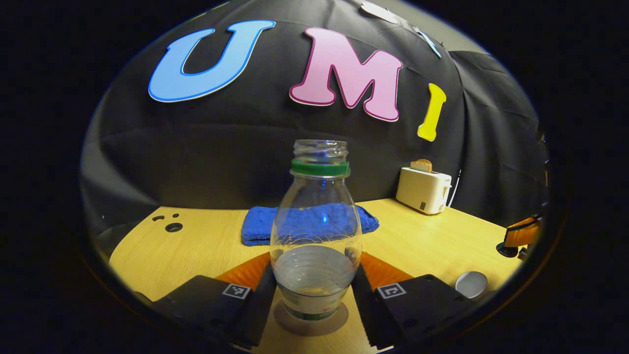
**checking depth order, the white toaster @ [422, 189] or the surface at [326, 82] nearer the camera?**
The surface at [326, 82]

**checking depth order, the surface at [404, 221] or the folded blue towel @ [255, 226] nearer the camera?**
The folded blue towel @ [255, 226]

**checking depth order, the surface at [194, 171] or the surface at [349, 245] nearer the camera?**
The surface at [349, 245]

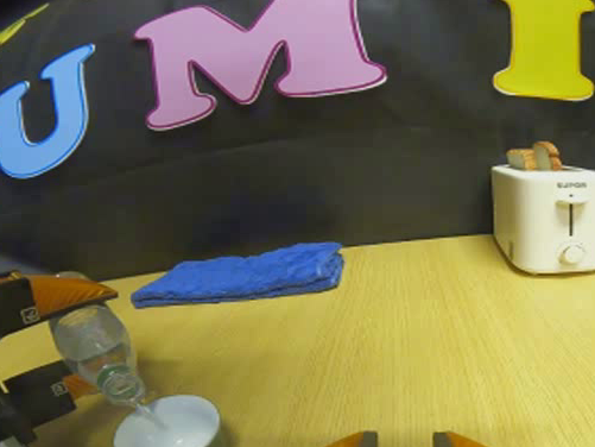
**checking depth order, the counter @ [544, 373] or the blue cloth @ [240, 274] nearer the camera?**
The counter

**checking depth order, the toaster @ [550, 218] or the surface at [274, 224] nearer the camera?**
The toaster @ [550, 218]

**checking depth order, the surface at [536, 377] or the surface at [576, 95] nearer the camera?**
The surface at [536, 377]

